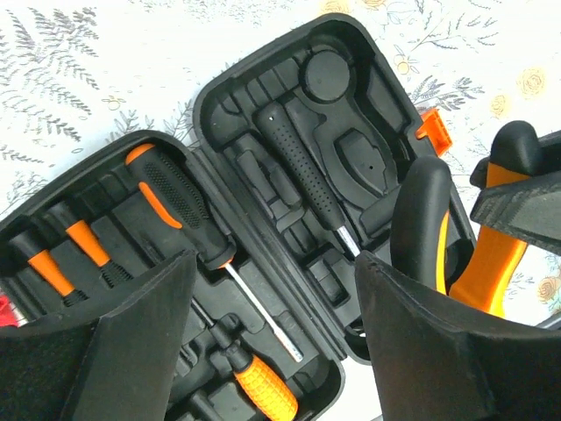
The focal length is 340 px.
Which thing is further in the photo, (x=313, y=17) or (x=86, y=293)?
(x=313, y=17)

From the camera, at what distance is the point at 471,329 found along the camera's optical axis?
2.69 inches

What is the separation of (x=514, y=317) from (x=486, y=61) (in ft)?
0.833

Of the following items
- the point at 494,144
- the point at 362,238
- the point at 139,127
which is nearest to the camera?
the point at 494,144

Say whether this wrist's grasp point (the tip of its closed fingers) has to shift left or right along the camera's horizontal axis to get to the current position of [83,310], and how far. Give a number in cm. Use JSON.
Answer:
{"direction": "left", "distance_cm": 4.5}

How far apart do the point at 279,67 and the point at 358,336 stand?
0.220 metres

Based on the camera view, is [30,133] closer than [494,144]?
No

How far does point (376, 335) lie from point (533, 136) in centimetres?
8.3

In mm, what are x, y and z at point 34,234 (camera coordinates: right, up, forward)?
(-157, -12, 213)

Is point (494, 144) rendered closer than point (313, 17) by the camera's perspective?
Yes

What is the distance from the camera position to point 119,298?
91mm

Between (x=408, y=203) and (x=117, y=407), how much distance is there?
0.314 ft

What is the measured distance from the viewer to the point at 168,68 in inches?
9.45

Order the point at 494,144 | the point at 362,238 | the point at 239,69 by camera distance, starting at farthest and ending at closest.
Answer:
the point at 362,238
the point at 239,69
the point at 494,144

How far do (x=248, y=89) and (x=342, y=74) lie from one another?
0.230 feet

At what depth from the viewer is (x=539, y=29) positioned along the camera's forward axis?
12.12 inches

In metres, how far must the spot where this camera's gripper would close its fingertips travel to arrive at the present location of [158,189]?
0.106

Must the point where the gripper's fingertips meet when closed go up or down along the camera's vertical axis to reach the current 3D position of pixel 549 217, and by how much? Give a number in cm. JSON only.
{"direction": "up", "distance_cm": 1.8}

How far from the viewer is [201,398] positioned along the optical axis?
25.9 cm

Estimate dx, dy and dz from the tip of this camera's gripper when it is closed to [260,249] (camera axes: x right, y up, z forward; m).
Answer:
(-0.012, -0.006, 0.093)

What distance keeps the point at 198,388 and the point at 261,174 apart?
17.4 cm

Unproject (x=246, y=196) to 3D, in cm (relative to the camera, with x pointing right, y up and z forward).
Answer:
(-2.5, 1.2, 23.3)

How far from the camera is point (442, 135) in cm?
28.9

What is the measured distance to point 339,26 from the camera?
0.776 ft

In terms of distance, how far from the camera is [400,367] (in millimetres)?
93

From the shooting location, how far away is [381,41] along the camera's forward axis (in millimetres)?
274

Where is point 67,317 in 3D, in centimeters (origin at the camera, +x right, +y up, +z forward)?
(-4.9, -2.3, 7.7)
